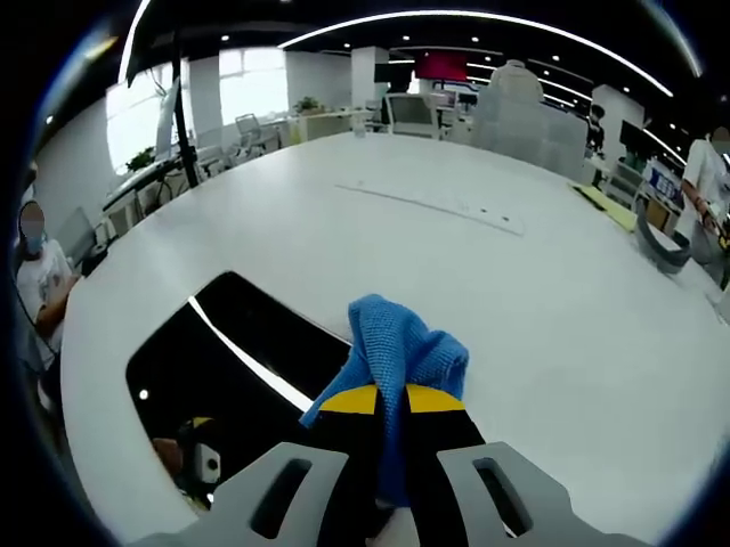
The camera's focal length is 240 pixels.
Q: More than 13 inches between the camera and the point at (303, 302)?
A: no
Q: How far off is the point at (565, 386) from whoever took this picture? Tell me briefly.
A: Approximately 4.8 inches.
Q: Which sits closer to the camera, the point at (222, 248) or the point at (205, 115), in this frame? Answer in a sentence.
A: I'd say the point at (222, 248).
